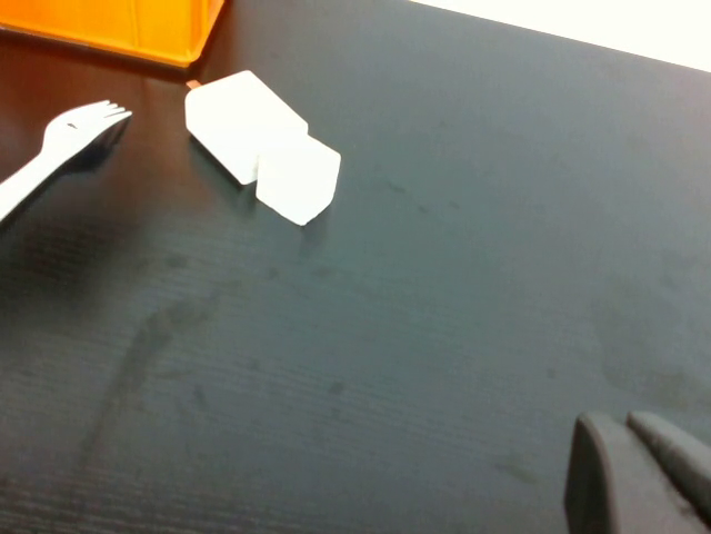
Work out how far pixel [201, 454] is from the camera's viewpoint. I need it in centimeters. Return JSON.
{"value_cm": 27.1}
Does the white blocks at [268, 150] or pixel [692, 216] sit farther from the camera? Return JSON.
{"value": "pixel [692, 216]"}
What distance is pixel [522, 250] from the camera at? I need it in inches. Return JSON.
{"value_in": 14.7}
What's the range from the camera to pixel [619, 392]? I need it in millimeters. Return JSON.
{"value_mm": 327}
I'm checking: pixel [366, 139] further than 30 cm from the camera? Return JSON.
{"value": true}
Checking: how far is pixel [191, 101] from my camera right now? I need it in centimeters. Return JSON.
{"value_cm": 35.9}
